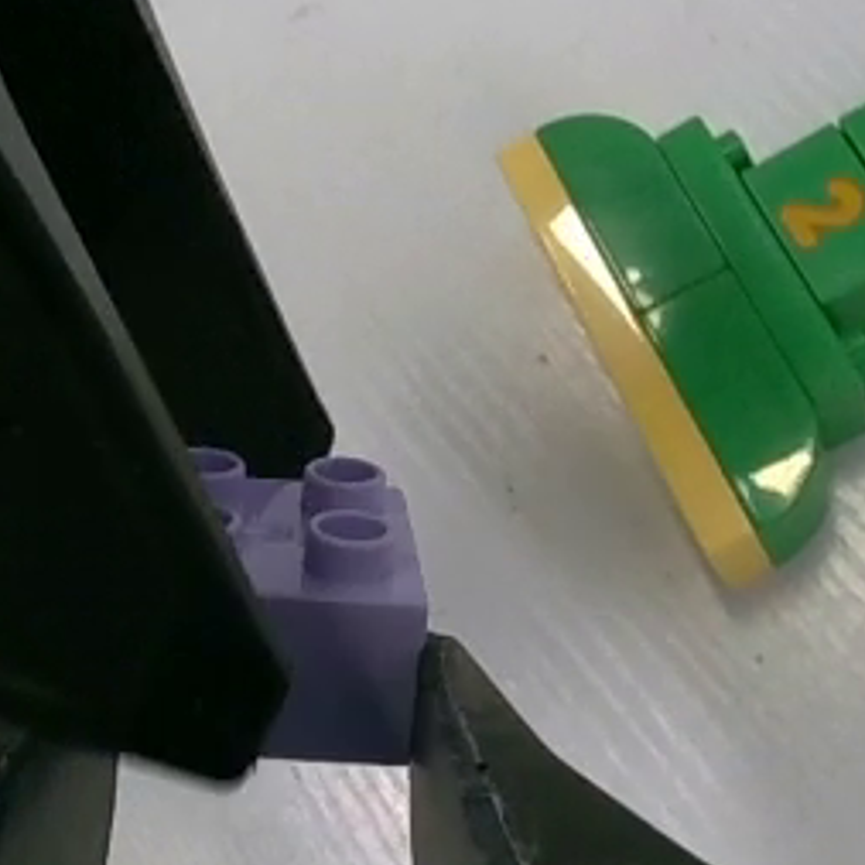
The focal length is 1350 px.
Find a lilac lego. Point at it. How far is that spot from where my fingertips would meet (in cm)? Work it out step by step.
Where the fingertips would meet: pixel (262, 666), depth ~ 14.9 cm
Lilac lego: pixel (326, 541), depth ~ 13.7 cm
Forward = object depth - fingertip depth = 13.7 - 14.9 = -1.2 cm
Right of the fingertips ~ 0.7 cm
Down from the fingertips ~ -1.4 cm
Straight-line distance = sqrt(forward**2 + right**2 + down**2) = sqrt((-1.2)**2 + 0.7**2 + (-1.4)**2) = 2.0 cm
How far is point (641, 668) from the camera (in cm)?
26.4
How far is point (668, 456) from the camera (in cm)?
24.2
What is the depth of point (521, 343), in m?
0.291
